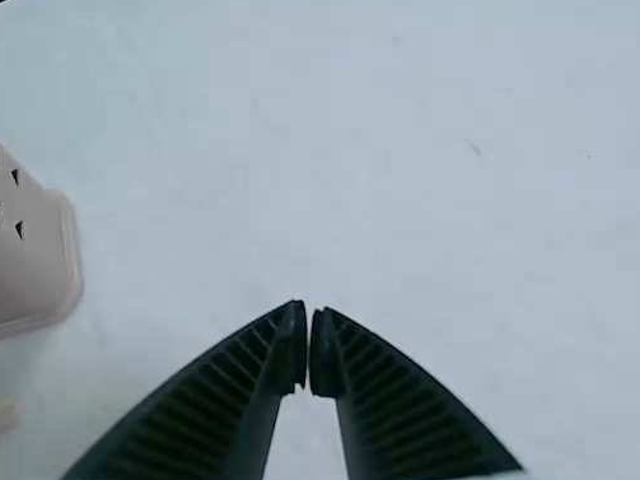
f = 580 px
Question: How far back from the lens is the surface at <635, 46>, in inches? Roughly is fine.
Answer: 12

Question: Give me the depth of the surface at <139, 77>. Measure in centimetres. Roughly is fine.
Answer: 33

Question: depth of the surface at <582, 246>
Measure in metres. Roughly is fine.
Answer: 0.27

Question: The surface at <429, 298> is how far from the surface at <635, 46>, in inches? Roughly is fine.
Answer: 7

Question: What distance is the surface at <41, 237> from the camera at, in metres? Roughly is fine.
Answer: 0.25

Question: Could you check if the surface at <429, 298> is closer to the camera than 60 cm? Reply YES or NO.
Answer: YES

